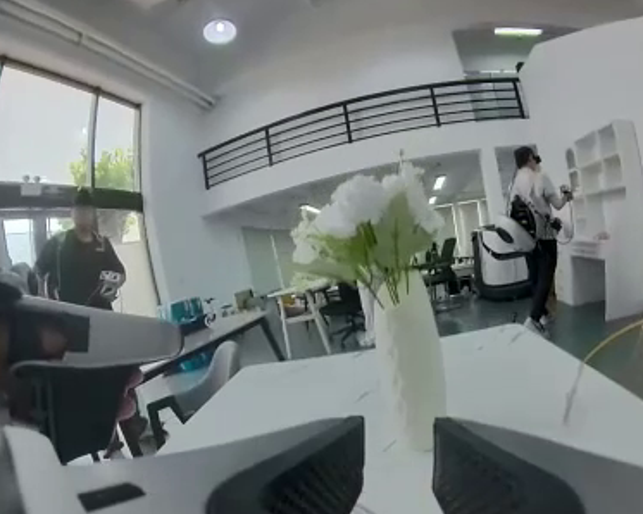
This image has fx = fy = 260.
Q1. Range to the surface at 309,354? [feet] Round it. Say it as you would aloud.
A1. nine feet

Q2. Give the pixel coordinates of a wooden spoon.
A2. can't see any wooden spoon

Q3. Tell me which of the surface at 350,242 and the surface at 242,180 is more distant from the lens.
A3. the surface at 242,180

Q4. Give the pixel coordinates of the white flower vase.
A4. 411,359

